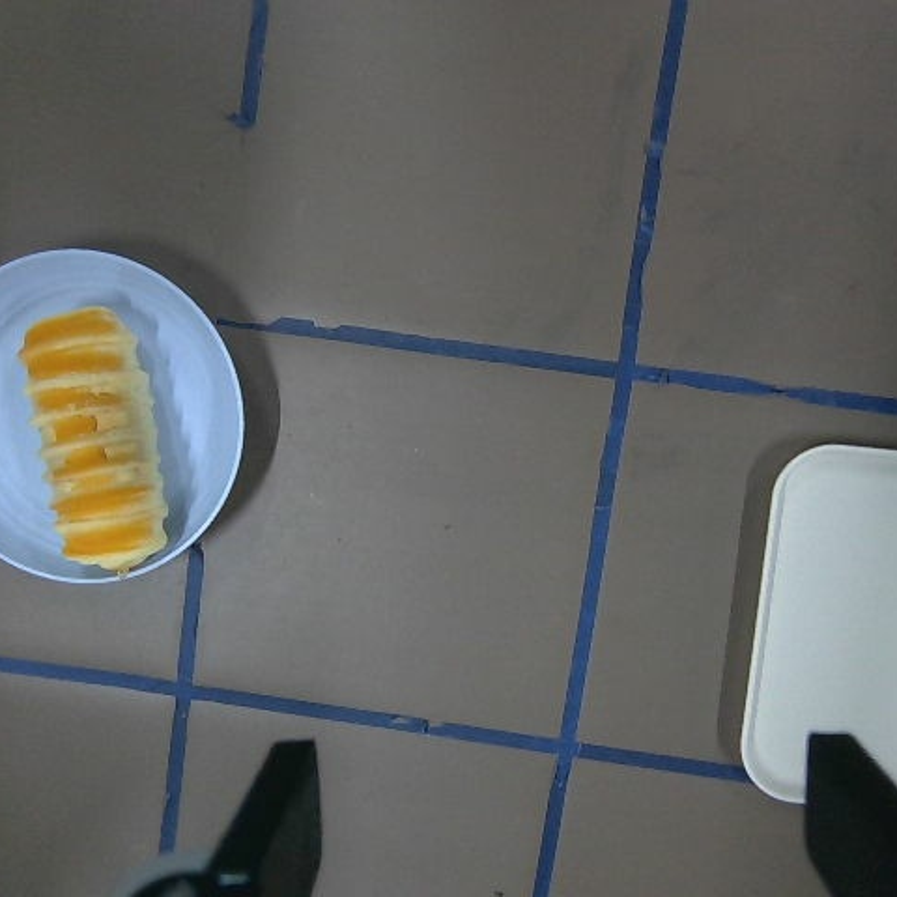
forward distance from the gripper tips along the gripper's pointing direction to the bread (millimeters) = 343
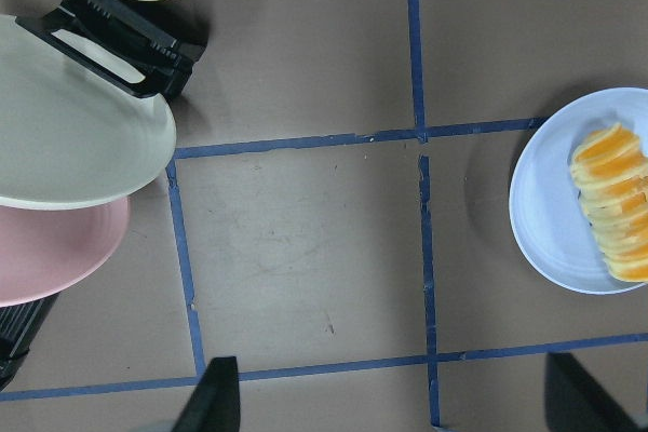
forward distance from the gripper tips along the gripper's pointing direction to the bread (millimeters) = 294
